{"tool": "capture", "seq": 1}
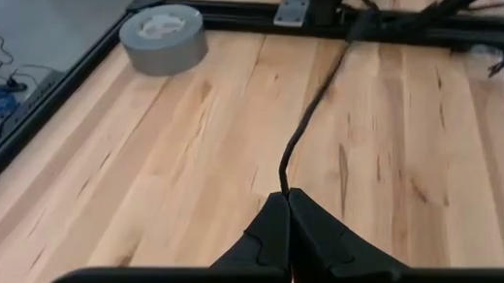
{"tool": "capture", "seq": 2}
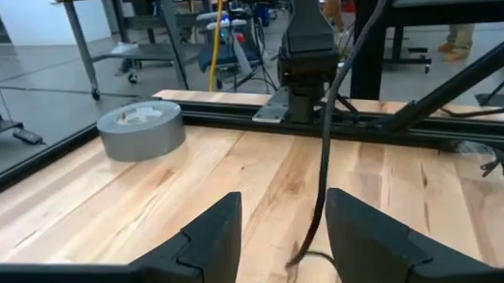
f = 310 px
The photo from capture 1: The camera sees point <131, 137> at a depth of 43 centimetres.
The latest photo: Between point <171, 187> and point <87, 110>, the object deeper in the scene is point <87, 110>.
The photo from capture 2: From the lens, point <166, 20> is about 241 centimetres away.
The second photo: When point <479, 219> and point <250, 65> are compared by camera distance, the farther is point <250, 65>.
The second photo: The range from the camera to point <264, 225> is 33 centimetres.
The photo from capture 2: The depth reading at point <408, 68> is 312 centimetres.
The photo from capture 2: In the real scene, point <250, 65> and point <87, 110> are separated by 156 centimetres, point to point.
